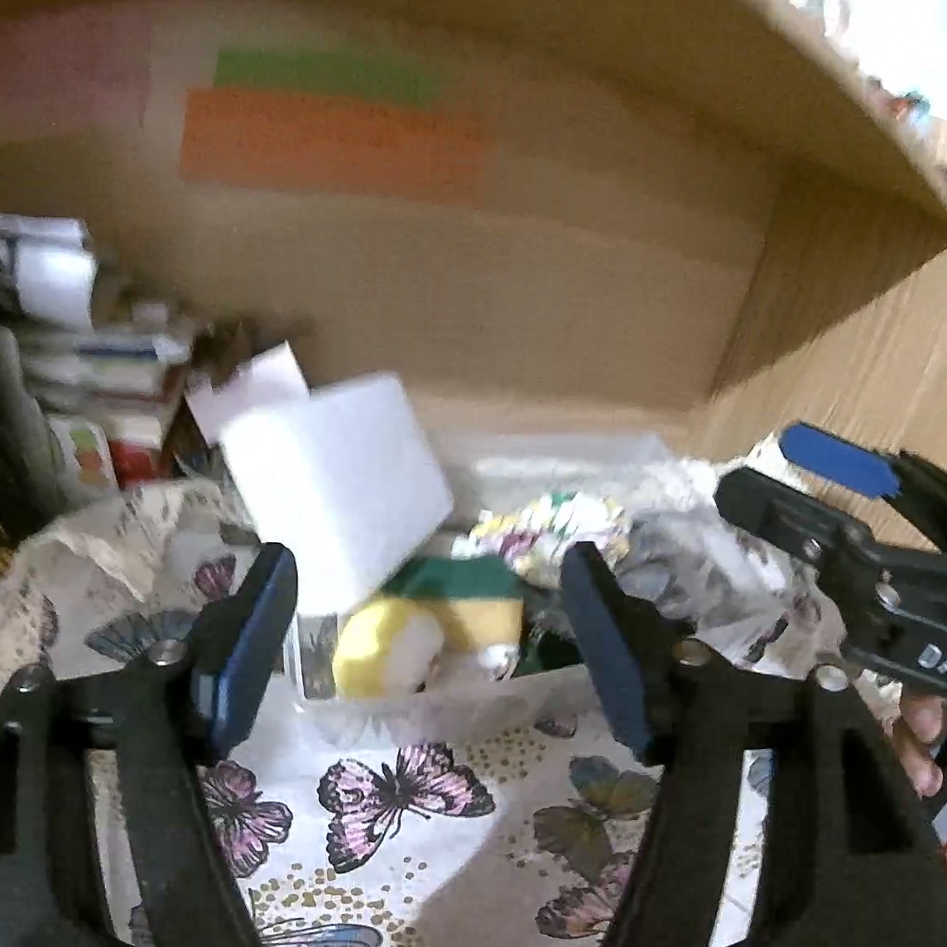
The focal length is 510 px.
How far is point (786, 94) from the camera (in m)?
0.181
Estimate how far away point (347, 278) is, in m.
0.351
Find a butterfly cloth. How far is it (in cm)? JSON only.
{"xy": [497, 849], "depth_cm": 16.5}
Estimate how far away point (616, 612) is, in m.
0.086
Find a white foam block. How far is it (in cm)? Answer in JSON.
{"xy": [340, 479], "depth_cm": 19.4}
